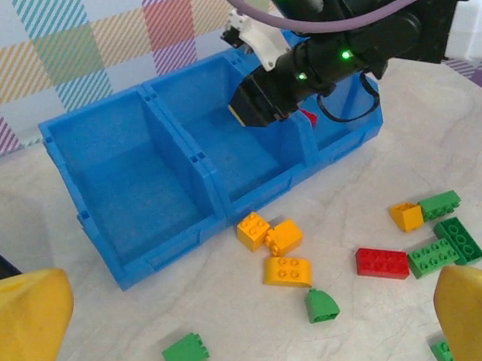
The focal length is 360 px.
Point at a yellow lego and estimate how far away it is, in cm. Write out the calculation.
Pixel: (284, 271)
Opposite edges: (265, 272), (311, 272)
Span in the image = 311 - 265 = 46 px
Actual span ~ 6.0 cm
Depth = focal length * actual span / span in the image = 360 * 6.0 / 46 = 47.0 cm
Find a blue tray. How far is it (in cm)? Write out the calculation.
Pixel: (160, 169)
Opposite edges: (176, 72), (255, 209)
Span in the image = sqrt((255 - 176)**2 + (209 - 72)**2) = 158 px
Actual span ~ 24.6 cm
Depth = focal length * actual span / span in the image = 360 * 24.6 / 158 = 56.1 cm
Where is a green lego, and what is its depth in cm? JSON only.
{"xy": [451, 230], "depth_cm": 51.5}
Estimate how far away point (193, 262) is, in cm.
49.0
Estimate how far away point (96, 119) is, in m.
0.53
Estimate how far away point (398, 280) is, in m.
0.48
